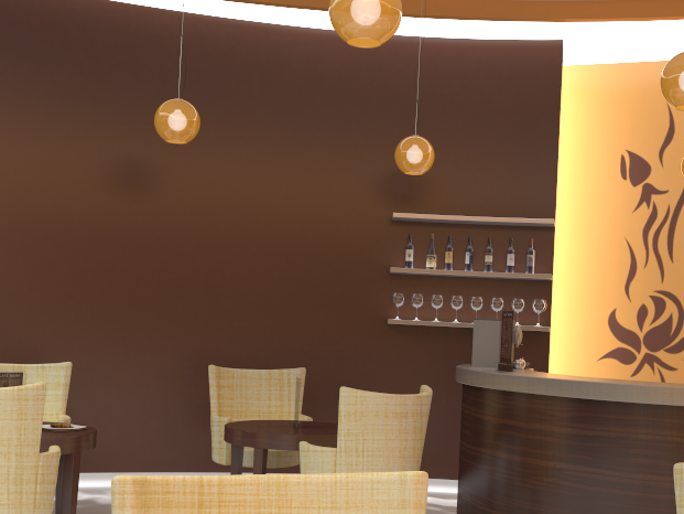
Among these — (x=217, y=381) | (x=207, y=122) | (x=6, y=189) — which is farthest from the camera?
(x=207, y=122)

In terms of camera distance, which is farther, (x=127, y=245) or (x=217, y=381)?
(x=127, y=245)

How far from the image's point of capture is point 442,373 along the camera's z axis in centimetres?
810

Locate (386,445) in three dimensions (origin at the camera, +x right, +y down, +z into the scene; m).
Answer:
(0.24, 1.02, 5.26)

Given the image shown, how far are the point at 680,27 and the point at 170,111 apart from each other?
4.20 m

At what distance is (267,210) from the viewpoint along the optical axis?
8.12 meters

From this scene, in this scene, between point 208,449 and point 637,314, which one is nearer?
point 208,449

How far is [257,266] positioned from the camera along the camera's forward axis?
808 centimetres

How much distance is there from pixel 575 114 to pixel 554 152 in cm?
93

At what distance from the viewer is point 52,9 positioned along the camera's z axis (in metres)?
7.74

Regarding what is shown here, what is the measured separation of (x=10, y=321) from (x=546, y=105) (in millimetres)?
4602

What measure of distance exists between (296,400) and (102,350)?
2153mm

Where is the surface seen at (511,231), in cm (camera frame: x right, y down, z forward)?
(142, -22, 812)

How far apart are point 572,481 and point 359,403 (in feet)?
4.38

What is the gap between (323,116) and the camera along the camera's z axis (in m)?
8.24

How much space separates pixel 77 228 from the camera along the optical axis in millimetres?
7714

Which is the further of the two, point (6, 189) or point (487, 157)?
point (487, 157)

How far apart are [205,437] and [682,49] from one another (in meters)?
5.24

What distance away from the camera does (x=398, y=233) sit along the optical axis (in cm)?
820

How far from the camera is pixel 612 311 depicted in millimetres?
8546

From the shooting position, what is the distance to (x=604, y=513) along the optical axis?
533cm

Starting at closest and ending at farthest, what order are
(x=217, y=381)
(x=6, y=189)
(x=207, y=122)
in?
1. (x=217, y=381)
2. (x=6, y=189)
3. (x=207, y=122)

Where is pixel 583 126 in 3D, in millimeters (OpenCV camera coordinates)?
(2179, -1178, 8799)
